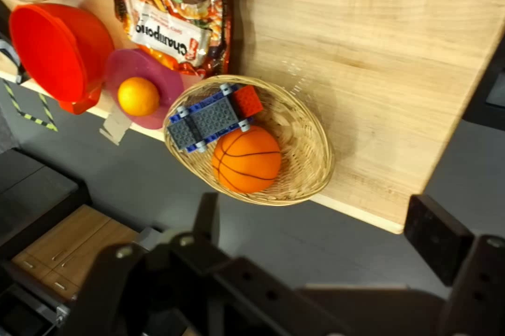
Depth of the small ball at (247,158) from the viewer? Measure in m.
0.395 metres
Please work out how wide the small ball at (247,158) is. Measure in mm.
85 millimetres
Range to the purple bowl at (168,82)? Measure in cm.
46.9 centimetres
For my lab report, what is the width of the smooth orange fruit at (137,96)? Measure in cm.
5.7 centimetres
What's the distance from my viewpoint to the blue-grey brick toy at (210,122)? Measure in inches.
15.5 inches
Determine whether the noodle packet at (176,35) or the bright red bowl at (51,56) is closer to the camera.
the noodle packet
